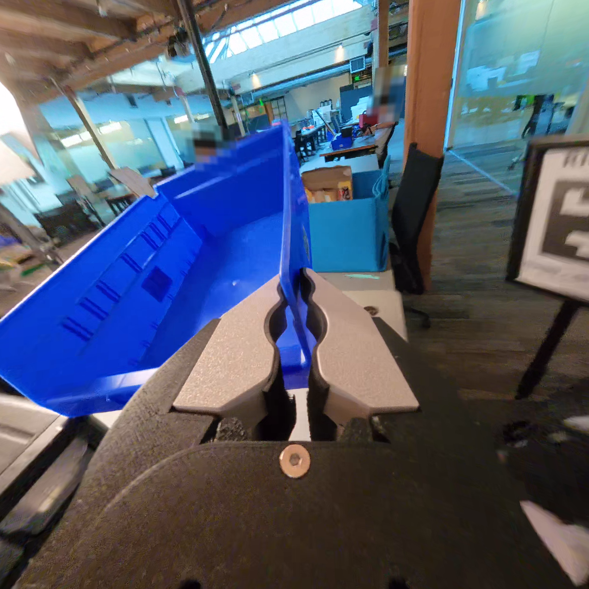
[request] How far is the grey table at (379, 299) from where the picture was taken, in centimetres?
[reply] That's 54.8cm.
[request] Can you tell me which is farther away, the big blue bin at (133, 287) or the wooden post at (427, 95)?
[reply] The wooden post lies farther out.
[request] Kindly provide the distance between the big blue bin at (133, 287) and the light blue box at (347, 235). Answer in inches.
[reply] roughly 25.4in
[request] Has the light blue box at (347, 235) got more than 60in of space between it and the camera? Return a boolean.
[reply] False
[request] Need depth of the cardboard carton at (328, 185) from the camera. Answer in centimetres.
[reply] Estimated at 92.2cm.
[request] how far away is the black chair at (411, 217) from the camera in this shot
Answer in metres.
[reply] 1.197m from the camera.
